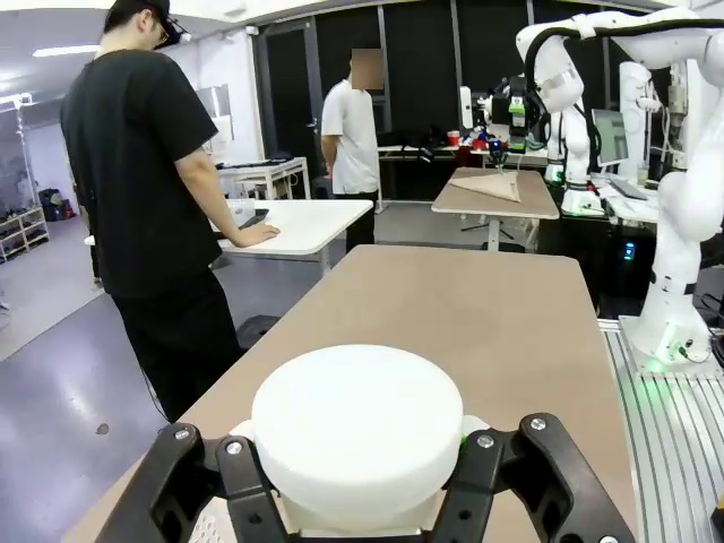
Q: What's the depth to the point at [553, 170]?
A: About 94.1 in from the camera.
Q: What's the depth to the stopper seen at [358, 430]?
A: About 3.5 in from the camera.
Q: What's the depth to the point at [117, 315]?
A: About 109.9 in from the camera.
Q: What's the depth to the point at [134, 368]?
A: About 85.0 in from the camera.
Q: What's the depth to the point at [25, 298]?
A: About 125.8 in from the camera.
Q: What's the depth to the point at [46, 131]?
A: About 196.3 in from the camera.
